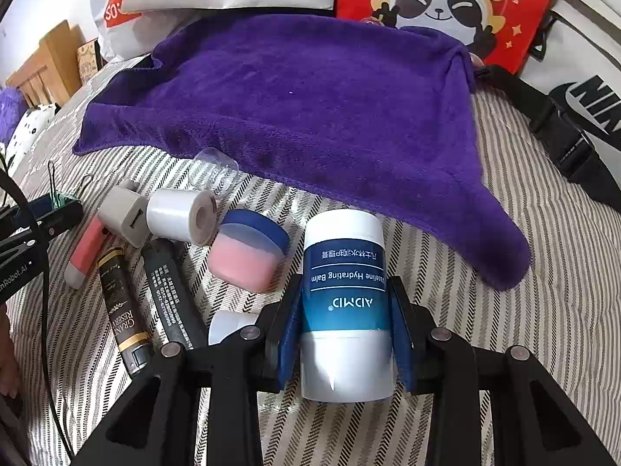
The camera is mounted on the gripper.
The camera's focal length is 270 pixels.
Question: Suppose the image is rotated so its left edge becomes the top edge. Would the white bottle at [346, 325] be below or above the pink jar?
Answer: below

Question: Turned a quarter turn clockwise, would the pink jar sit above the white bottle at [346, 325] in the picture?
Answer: yes

